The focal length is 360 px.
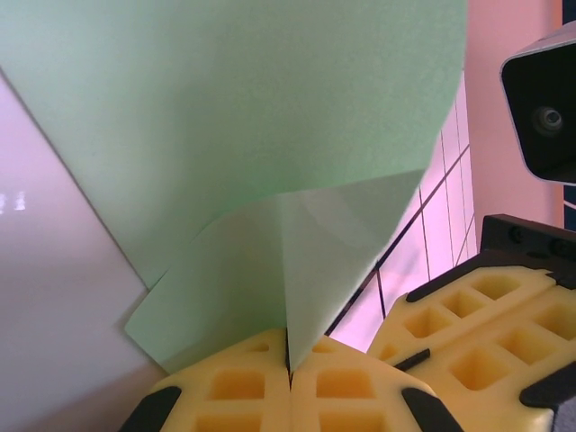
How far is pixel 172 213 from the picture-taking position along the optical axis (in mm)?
79

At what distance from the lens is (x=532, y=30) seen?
460mm

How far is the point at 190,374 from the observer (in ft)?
0.22

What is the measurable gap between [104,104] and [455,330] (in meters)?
0.10

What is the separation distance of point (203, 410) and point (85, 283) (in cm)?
3.0

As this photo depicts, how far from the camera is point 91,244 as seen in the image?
2.52 inches

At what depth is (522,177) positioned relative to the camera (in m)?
0.51

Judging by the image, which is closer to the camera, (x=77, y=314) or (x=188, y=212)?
(x=77, y=314)

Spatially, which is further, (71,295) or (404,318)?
(404,318)

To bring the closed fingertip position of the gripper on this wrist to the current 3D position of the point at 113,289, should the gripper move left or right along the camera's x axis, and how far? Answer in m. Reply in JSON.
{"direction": "left", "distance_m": 0.034}

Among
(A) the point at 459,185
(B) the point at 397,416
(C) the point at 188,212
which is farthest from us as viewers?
(A) the point at 459,185

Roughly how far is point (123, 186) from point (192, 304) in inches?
1.22

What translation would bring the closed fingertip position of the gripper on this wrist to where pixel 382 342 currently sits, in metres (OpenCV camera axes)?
(0.026, 0.001, 0.006)

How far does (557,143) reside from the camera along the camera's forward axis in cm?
10.5

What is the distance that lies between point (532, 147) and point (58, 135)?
0.13m

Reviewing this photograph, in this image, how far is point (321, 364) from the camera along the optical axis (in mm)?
72

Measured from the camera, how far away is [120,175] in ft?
0.23

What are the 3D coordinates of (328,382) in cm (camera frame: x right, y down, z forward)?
(0.8, 3.3, 7.1)

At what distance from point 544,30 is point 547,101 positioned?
0.48m

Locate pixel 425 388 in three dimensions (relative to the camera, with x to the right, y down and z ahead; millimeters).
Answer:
(25, 30, 63)

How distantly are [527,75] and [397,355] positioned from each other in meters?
0.09

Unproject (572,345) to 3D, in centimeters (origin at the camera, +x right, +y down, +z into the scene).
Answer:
(6.2, 2.8, 7.6)

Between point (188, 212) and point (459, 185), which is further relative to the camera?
point (459, 185)

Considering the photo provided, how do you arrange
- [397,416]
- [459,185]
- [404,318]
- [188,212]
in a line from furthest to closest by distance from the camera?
[459,185] → [404,318] → [188,212] → [397,416]

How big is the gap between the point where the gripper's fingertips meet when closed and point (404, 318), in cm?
3.5

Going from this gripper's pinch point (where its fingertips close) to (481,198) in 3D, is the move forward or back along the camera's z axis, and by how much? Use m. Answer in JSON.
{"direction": "forward", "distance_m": 0.450}

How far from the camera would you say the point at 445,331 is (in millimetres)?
93
